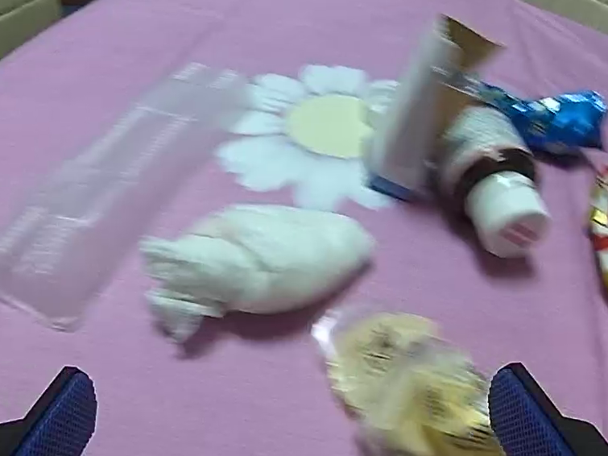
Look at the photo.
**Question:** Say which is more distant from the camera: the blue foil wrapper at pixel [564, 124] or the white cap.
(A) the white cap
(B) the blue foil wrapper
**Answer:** (B)

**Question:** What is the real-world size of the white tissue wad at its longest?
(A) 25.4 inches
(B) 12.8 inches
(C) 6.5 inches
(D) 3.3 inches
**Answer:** (D)

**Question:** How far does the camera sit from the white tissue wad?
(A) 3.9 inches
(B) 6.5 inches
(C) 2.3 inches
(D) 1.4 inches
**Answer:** (B)

